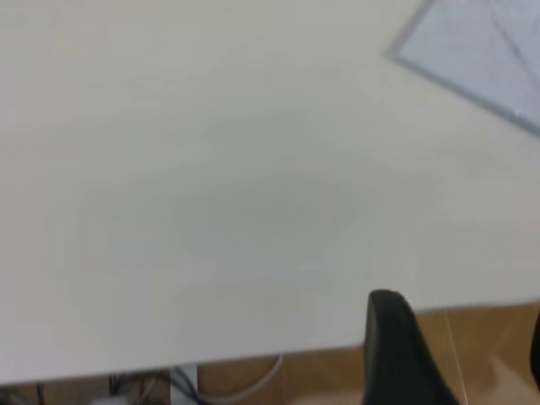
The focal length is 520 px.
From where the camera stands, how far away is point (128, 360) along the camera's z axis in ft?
1.470

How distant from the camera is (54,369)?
1.462 ft

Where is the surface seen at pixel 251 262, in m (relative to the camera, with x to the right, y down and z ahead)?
(-0.022, 0.051, 0.481)

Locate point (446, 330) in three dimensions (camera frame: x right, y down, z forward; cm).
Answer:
(41.2, 29.4, 125.6)

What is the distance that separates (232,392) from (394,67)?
2.827ft

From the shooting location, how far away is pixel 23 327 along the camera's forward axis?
458 mm

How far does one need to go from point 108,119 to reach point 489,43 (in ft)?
1.366

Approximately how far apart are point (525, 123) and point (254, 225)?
0.297 meters

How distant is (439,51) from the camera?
0.565 m

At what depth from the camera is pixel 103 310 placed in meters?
0.464

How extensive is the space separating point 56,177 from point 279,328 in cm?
26.3

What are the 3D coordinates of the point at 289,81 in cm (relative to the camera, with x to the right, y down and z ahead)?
(1.5, -13.6, 55.3)

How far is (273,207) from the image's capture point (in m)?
0.501

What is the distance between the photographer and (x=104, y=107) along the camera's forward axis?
21.29 inches

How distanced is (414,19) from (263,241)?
12.04 inches

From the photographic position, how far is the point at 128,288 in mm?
471

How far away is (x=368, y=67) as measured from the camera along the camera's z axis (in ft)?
1.837

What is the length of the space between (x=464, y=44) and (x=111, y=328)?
465 millimetres
